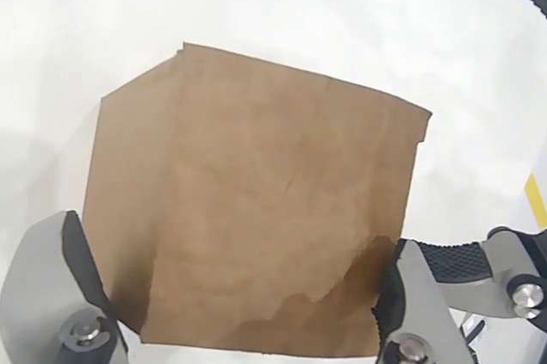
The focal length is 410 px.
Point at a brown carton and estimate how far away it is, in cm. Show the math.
Position in the image: (257, 170)
Endpoints: (211, 348), (276, 63)
Apparent span = sqrt((276 - 211)**2 + (348 - 63)**2) = 292 px
True span ~ 7.7 cm
Distance = focal length * true span / apparent span = 410 * 7.7 / 292 = 10.8 cm
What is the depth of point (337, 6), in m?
0.24
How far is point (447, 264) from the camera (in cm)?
15.0
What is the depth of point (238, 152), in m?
0.11
